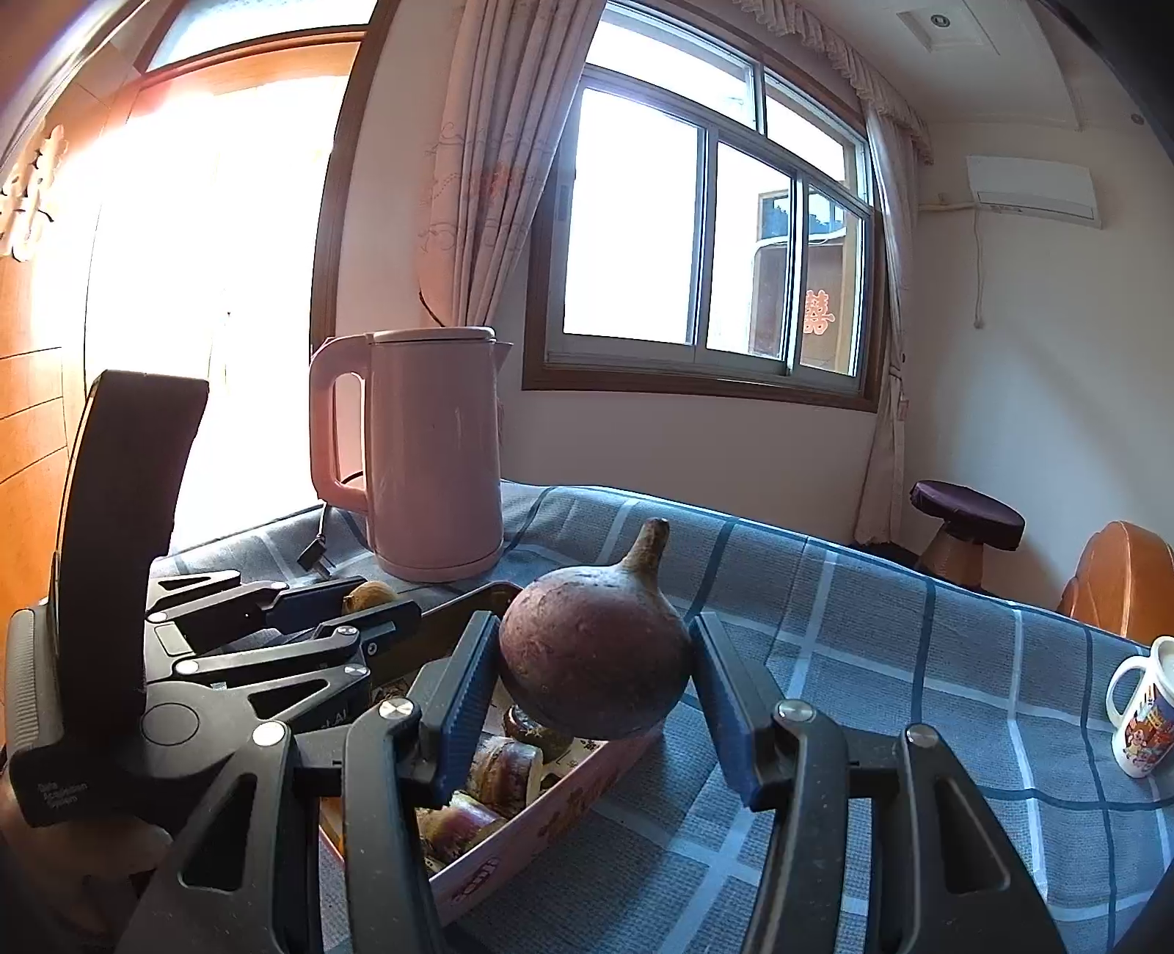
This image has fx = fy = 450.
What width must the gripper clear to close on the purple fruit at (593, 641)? Approximately 4.3 centimetres.
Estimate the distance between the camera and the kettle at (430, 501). The kettle at (430, 501) sits about 38.1 centimetres away.
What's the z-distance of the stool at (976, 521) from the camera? 133.6 centimetres or so.
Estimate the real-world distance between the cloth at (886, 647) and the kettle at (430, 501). Approximately 41.1 centimetres.
